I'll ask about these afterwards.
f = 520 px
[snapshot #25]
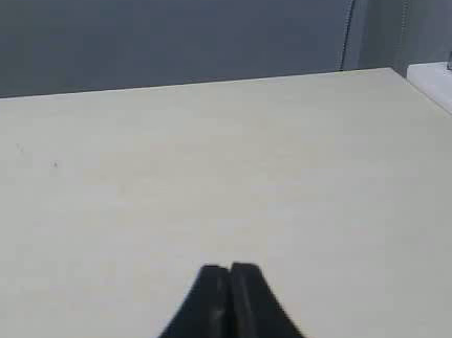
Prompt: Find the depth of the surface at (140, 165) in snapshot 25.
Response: Around 504 mm.

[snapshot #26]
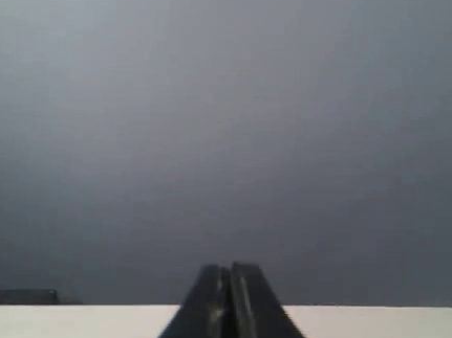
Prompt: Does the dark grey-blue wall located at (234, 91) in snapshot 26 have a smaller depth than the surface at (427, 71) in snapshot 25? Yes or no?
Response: No.

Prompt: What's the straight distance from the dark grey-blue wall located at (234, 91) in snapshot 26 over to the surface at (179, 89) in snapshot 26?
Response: Around 90 mm.

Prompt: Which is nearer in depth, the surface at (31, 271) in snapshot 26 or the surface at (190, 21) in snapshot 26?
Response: The surface at (190, 21) in snapshot 26.

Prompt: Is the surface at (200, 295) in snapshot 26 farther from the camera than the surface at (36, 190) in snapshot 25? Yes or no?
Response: No.

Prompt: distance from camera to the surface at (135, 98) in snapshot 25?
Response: Around 629 mm.

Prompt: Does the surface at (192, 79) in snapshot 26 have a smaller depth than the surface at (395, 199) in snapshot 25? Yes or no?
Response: No.

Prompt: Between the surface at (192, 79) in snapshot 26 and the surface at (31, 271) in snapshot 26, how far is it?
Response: Around 524 mm.

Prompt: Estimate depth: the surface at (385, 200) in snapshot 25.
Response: Around 451 mm.

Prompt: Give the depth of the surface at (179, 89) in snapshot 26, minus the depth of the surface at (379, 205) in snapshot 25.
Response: 377 mm.

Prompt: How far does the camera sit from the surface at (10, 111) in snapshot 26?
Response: Around 892 mm.

